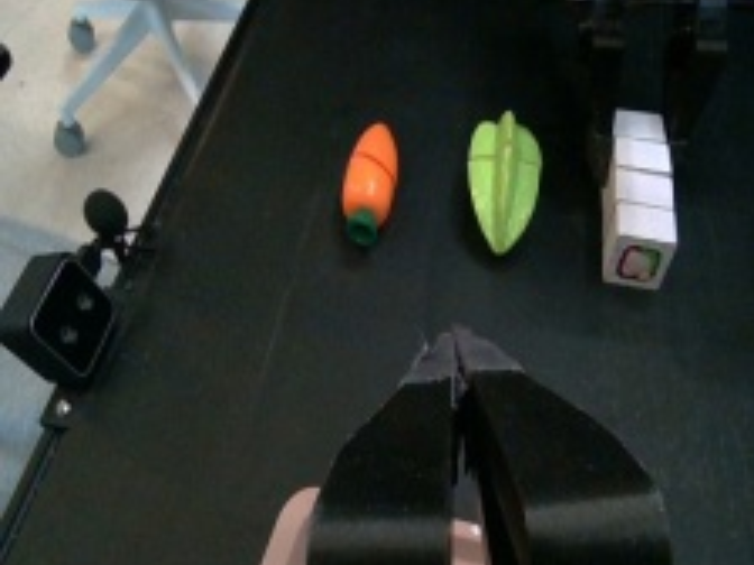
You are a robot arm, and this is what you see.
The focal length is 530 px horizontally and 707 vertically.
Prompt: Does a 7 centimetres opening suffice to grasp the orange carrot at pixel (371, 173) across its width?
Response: Yes

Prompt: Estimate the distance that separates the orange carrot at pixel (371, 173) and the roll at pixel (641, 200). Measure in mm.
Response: ~169 millimetres

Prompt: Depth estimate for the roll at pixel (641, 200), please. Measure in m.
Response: That's 0.320 metres.

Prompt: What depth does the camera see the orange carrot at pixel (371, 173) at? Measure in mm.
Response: The depth is 347 millimetres.

